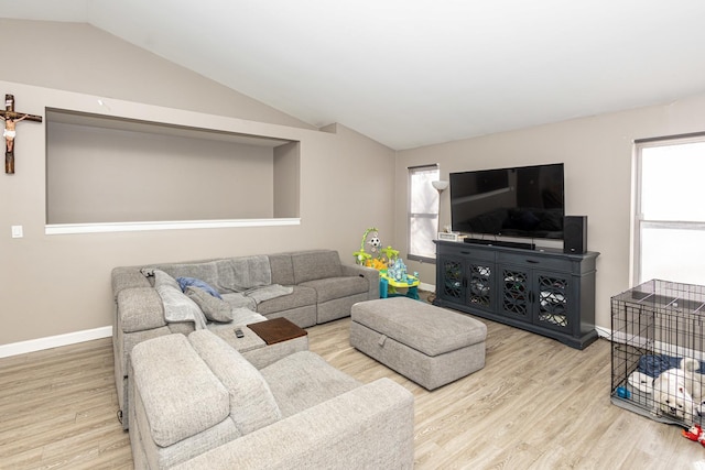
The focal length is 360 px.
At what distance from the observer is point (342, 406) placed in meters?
1.35

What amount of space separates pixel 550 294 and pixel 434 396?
1889 millimetres

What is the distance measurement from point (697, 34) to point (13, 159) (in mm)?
5454

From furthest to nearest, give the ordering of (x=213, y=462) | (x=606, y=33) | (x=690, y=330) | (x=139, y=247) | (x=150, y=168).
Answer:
(x=150, y=168), (x=139, y=247), (x=690, y=330), (x=606, y=33), (x=213, y=462)

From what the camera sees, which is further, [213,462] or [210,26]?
[210,26]

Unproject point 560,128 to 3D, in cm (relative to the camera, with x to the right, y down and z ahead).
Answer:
(229, -118, 395)

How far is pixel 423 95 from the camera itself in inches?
156

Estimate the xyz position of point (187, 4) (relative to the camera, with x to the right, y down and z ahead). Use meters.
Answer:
(-1.47, -2.05, 3.19)

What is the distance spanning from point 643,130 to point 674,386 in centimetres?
233

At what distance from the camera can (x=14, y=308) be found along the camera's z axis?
3283 millimetres

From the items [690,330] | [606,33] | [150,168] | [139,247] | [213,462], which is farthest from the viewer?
[150,168]

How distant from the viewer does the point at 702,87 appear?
295cm

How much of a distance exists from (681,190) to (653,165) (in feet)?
1.07

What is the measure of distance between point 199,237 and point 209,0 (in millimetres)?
2407

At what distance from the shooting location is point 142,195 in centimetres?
471

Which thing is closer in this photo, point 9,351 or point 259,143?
point 9,351

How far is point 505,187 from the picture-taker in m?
4.21

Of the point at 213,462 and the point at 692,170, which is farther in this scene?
the point at 692,170

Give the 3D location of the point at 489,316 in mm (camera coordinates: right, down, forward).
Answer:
(1619, 963, 4227)

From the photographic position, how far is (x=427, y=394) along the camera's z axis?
8.58ft

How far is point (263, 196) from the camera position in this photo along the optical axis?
5703mm

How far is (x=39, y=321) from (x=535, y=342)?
15.8 feet

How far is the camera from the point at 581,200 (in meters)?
3.84
